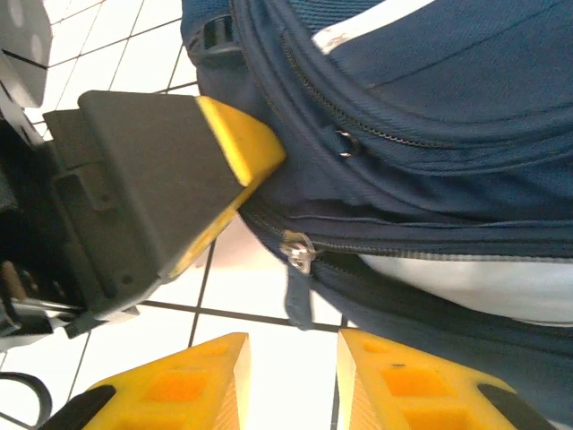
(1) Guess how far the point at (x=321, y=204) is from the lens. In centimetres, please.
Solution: 13.4cm
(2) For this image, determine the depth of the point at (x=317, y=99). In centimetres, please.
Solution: 12.0cm
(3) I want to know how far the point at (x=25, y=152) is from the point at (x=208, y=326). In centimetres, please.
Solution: 15.8cm
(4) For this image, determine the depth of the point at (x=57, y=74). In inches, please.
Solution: 18.7in
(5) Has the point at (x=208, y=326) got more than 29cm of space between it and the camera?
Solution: No
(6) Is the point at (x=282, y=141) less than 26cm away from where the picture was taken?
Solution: Yes
